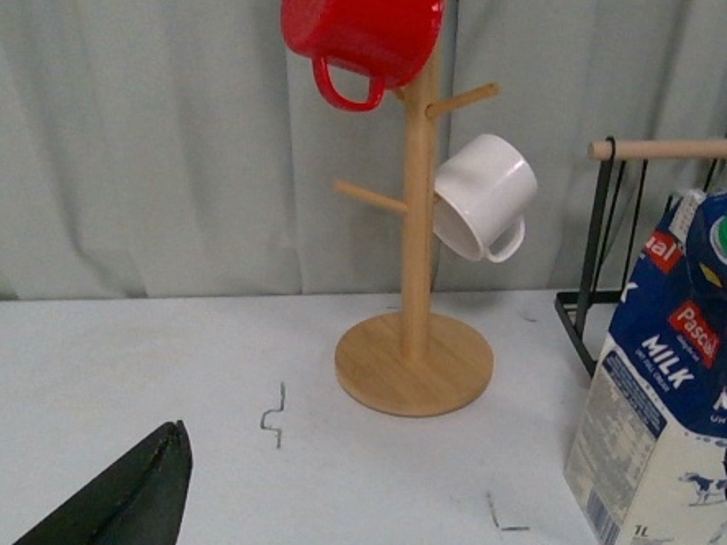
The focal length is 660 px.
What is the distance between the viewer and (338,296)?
0.628 metres

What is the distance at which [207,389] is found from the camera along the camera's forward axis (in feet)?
1.672

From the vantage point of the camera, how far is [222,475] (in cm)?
43.2

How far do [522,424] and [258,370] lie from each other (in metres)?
0.212

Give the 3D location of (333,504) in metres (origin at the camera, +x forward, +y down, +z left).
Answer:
(0.408, 0.146, 0.018)

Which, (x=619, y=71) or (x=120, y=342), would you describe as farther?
(x=120, y=342)

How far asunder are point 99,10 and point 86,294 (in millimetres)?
272

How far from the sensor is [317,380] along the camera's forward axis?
519 millimetres

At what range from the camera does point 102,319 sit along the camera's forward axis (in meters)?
0.602

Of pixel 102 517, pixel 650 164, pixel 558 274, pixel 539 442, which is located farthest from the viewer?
pixel 558 274

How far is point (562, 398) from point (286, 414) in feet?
0.687

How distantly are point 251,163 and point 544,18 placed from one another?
0.245 m

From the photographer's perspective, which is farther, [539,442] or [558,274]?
[558,274]

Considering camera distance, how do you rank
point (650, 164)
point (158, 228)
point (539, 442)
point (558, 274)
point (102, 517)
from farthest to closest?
point (558, 274) → point (158, 228) → point (650, 164) → point (539, 442) → point (102, 517)

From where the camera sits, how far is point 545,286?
24.80 inches

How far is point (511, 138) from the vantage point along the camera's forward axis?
0.519 metres

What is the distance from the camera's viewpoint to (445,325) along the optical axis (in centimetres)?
55.3

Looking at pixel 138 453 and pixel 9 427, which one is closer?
pixel 138 453

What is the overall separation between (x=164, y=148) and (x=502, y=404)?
0.324m

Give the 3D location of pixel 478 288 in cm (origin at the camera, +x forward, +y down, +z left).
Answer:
(63.0, 1.5, -11.1)

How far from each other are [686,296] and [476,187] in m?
0.162

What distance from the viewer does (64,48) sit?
0.482 metres

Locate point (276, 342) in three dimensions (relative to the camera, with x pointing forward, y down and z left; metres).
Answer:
(0.565, 0.060, 0.074)
